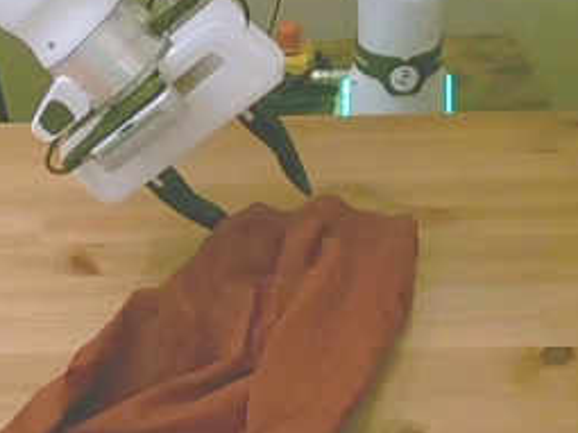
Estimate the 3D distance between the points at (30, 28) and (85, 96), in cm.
6.4
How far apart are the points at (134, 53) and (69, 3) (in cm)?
5.8
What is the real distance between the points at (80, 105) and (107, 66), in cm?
4.4
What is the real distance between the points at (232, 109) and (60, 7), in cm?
15.0
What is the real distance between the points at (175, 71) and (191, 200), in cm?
12.5
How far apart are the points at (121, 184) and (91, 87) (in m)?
0.107
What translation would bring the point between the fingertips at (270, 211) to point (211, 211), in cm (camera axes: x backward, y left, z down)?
-0.3, 5.1, 0.0
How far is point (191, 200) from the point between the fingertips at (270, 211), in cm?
6.9
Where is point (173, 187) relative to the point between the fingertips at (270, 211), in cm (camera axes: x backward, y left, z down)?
2.1, 8.2, -2.2
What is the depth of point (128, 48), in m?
0.659
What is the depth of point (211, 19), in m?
0.659
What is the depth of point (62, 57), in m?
0.670
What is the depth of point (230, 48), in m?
0.669
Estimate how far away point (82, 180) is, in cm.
74.0
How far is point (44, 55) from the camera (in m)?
0.663
